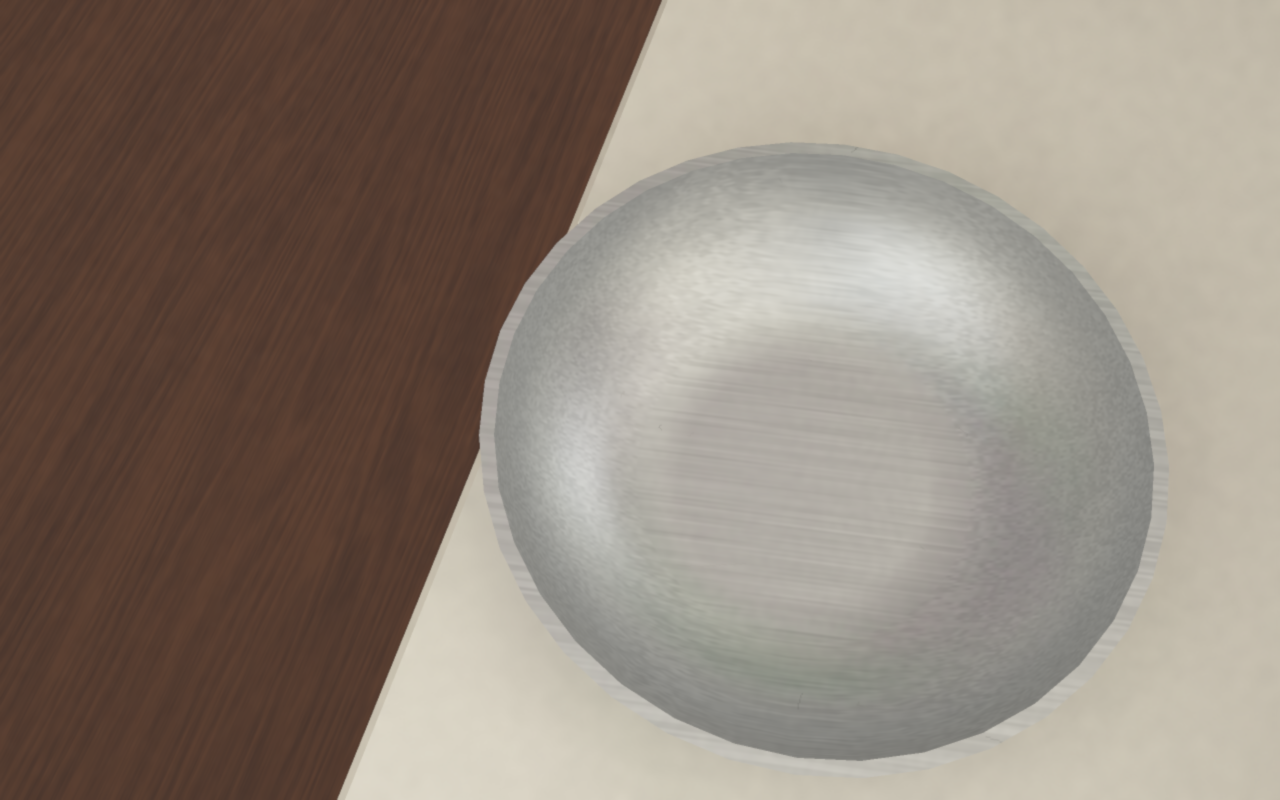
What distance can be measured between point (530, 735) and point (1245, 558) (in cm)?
16.3

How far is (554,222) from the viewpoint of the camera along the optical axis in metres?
1.101

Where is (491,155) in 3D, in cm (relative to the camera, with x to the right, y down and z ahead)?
(-13.6, -22.4, 113.0)

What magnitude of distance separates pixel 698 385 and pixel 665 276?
26 millimetres

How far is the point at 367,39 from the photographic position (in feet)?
3.889

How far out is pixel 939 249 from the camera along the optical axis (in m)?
0.285

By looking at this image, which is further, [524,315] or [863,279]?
[863,279]

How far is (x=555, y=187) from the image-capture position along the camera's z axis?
3.663 ft

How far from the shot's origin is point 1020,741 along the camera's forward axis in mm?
258

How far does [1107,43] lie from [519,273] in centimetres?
77.8

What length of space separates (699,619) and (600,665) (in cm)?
3.8

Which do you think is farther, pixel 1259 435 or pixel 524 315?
pixel 1259 435

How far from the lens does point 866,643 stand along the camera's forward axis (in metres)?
0.261

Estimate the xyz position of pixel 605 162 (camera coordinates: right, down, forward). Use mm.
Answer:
(-9, -61, 318)

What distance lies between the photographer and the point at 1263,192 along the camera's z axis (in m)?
0.317

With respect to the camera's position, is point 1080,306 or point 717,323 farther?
point 717,323

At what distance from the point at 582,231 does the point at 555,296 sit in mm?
15

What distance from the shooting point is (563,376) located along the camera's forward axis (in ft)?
0.897

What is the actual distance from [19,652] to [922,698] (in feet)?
2.877

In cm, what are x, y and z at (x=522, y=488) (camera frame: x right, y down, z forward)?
(-2.4, 1.8, 25.5)

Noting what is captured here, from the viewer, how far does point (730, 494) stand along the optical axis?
0.276 meters
